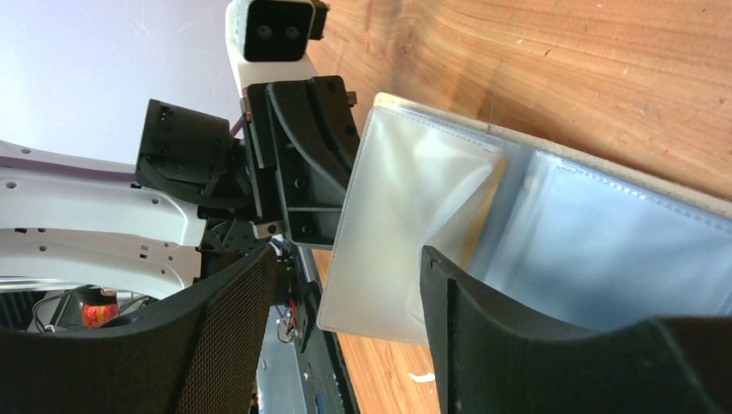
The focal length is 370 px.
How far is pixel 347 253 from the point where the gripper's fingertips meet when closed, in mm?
15

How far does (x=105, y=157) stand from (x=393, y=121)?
2.293ft

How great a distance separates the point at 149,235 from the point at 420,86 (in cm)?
27.0

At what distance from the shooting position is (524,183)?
0.13 metres

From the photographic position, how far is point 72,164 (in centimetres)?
29.7

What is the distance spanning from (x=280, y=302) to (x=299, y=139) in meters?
0.36

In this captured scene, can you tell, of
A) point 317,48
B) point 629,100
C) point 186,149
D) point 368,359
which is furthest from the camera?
point 317,48

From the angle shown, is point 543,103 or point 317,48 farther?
point 317,48

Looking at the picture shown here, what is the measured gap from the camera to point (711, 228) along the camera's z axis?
0.09m

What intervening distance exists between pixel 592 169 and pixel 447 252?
0.06 metres

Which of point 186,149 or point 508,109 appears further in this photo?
point 186,149

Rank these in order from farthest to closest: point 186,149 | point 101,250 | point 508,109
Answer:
point 101,250
point 186,149
point 508,109

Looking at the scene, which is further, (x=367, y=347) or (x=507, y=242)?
(x=367, y=347)

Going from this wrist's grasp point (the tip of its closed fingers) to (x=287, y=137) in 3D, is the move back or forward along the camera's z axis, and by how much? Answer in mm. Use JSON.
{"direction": "forward", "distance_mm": 76}

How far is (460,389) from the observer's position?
0.283 feet

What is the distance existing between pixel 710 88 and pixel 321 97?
0.18m

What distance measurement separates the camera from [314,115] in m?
0.23

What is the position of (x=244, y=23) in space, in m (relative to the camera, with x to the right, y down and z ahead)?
(-0.070, -0.108, 0.220)

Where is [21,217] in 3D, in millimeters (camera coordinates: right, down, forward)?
(-273, 10, 294)

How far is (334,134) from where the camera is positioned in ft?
0.72

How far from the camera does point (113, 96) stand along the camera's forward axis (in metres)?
0.61

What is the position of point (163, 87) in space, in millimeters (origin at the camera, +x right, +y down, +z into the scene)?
(-337, -199, 625)

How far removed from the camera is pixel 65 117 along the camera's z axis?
60.8cm

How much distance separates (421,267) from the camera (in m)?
0.14

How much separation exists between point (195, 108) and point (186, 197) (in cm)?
42.1

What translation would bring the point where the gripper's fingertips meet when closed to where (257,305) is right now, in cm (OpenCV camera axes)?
(-2.8, 1.3, -2.9)

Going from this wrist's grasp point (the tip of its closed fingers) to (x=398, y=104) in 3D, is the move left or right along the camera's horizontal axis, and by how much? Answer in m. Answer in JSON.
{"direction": "right", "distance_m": 0.020}
